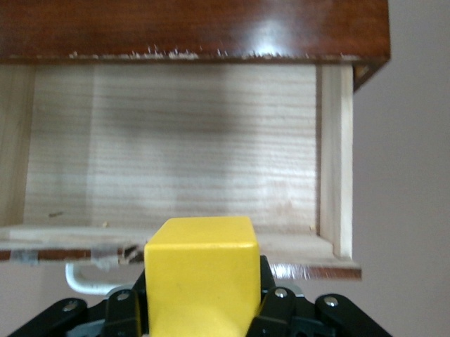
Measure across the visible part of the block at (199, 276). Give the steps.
True size ≈ 4.9 cm
Edges: (145, 276), (260, 276)
Size in pixels = 260 - 145 = 115 px
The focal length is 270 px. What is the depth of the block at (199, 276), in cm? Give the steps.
Distance = focal length · true size / size in pixels = 270 · 4.9 / 115 = 11.5 cm
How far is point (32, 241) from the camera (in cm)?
22.1
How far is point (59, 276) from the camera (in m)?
0.376
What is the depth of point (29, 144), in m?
0.284
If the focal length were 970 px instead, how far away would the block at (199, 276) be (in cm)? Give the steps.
Distance = focal length · true size / size in pixels = 970 · 4.9 / 115 = 41.3 cm
